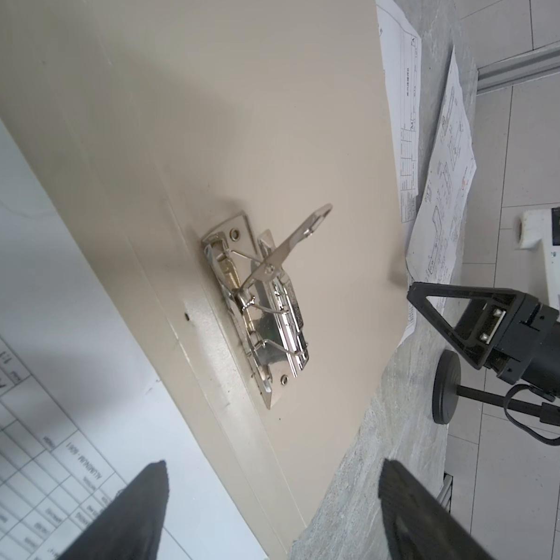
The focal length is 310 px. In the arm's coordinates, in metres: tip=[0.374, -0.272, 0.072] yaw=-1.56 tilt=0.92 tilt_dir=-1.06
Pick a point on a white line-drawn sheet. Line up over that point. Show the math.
White line-drawn sheet: pixel (431, 255)
Spot straight below the gripper: (163, 417)
Error right in the image ≈ 0.388 m
Error up in the image ≈ 0.079 m
Image right, in the arm's axes = (cos(yaw), sin(yaw)) = (cos(-1.56), sin(-1.56)) = (0.011, -1.000)
Image up, in the arm's axes = (-sin(yaw), cos(yaw)) = (1.000, 0.011)
Move = error right × image right + error up × image up = 0.388 × (0.011, -1.000) + 0.079 × (1.000, 0.011) = (0.083, -0.387) m
Target = tip + move = (0.374, -0.272) + (0.083, -0.387) = (0.457, -0.659) m
Length of the move = √(0.083² + (-0.387)²) = 0.396 m
Lined up before moving (within 0.02 m)? 0.396 ≥ 0.02, so no
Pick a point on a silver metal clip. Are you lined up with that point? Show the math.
Silver metal clip: pixel (247, 259)
Spot straight below the gripper: (163, 417)
Error right in the image ≈ 0.046 m
Error up in the image ≈ 0.064 m
Image right, in the arm's axes = (cos(yaw), sin(yaw)) = (cos(-1.56), sin(-1.56)) = (0.011, -1.000)
Image up, in the arm's axes = (-sin(yaw), cos(yaw)) = (1.000, 0.011)
Move = error right × image right + error up × image up = 0.046 × (0.011, -1.000) + 0.064 × (1.000, 0.011) = (0.065, -0.045) m
Target = tip + move = (0.374, -0.272) + (0.065, -0.045) = (0.439, -0.317) m
Length of the move = √(0.065² + (-0.045)²) = 0.079 m
Lined up (within 0.02 m)? 0.079 ≥ 0.02, so no
